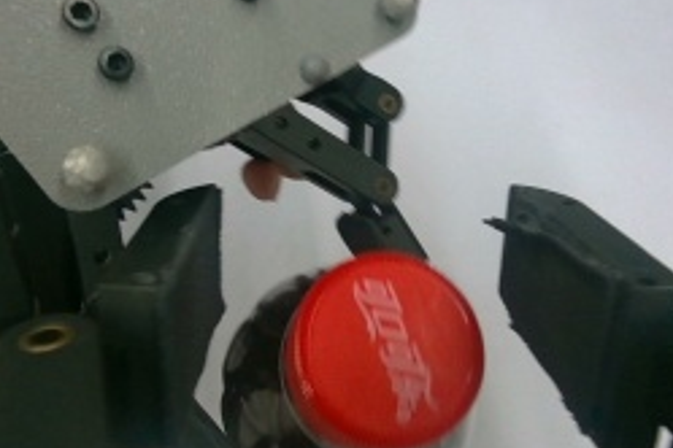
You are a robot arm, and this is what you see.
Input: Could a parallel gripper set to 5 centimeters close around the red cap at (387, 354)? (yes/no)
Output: yes
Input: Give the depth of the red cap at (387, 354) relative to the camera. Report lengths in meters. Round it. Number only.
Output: 0.08
